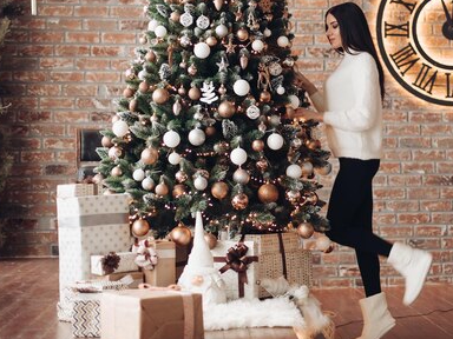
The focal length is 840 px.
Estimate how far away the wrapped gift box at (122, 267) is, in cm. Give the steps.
Edge pixels: (90, 271), (138, 267)
Real size ≈ 18.6 cm
Size in pixels = √((138 - 90)² + (271 - 267)²) = 48 px
Depth = focal length · real size / size in pixels = 840 · 18.6 / 48 = 325.5 cm
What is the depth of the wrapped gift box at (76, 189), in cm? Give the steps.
Edge pixels: (56, 191), (96, 187)
Real size ≈ 17.4 cm
Size in pixels = √((96 - 56)² + (191 - 187)²) = 40 px
Depth = focal length · real size / size in pixels = 840 · 17.4 / 40 = 365.4 cm
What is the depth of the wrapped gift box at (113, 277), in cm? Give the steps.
Edge pixels: (89, 279), (144, 279)
Real size ≈ 21.0 cm
Size in pixels = 144 - 89 = 55 px
Depth = focal length · real size / size in pixels = 840 · 21.0 / 55 = 320.7 cm
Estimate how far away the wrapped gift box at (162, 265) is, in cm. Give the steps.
Edge pixels: (159, 240), (159, 286)
Real size ≈ 18.6 cm
Size in pixels = 286 - 240 = 46 px
Depth = focal length · real size / size in pixels = 840 · 18.6 / 46 = 339.7 cm
